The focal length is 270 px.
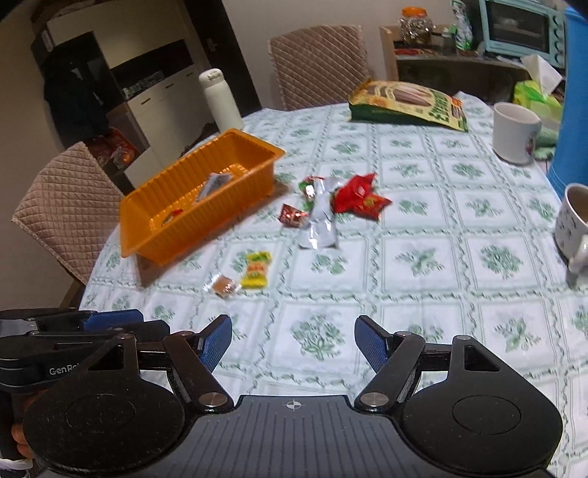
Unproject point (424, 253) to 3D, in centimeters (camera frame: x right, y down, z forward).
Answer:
(14.4, 0.0, 27.7)

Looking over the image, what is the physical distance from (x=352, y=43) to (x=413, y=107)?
0.735 m

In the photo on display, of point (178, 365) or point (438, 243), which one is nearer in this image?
point (178, 365)

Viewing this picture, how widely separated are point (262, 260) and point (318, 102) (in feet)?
3.555

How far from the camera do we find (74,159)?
2.544ft

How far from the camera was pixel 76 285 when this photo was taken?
70.19 inches

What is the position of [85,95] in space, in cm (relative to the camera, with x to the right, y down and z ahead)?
(-166.0, -127.3, 144.1)

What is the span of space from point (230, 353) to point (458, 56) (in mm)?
1185

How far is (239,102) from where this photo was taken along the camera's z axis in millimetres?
2942

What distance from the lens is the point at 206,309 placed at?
309 mm

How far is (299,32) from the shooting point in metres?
0.913

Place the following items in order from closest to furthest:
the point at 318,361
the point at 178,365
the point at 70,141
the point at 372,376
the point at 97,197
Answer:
the point at 178,365 < the point at 372,376 < the point at 318,361 < the point at 97,197 < the point at 70,141

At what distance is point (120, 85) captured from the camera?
1.717m

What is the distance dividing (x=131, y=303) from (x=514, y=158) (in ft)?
2.102

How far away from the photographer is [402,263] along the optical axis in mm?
278

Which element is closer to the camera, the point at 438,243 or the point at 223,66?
the point at 438,243

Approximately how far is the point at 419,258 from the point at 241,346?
0.209m

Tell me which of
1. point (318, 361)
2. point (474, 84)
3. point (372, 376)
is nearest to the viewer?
point (372, 376)

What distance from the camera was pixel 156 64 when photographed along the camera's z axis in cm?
203.0

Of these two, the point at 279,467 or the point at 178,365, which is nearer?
the point at 279,467

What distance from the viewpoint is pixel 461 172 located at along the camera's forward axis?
1.135ft

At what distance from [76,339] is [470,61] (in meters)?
1.244

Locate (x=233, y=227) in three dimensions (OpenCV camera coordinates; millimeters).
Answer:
(-87, -39, 395)
